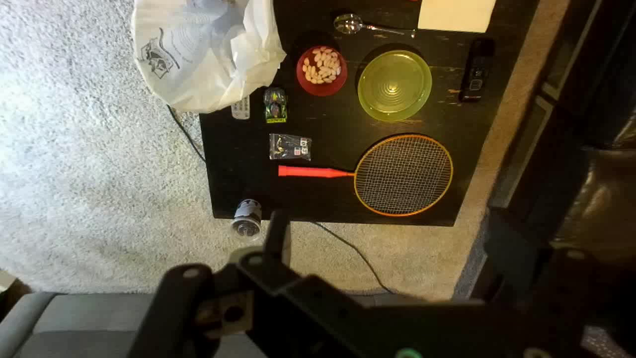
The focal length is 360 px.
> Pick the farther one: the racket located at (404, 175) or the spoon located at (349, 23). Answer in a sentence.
Checking the racket located at (404, 175) against the spoon located at (349, 23), the farther from the camera turns out to be the racket.
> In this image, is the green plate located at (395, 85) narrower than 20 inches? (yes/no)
yes
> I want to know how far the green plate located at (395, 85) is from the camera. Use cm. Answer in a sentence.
The green plate located at (395, 85) is at a depth of 92.7 centimetres.
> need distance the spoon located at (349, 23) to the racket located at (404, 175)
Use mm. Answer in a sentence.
A straight line from the spoon located at (349, 23) to the racket located at (404, 175) would be 466 millimetres long.
